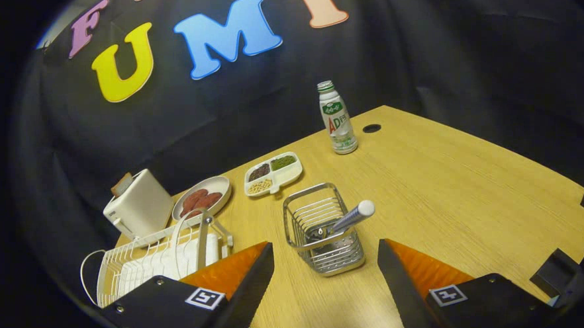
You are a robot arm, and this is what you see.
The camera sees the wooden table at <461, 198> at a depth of 0.237 meters.
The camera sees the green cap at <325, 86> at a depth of 0.424 meters.
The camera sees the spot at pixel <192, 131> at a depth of 0.707 meters.
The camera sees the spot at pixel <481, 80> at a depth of 0.433 meters.
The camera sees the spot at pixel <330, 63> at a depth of 0.695 meters.
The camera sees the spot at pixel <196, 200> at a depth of 0.544 meters.
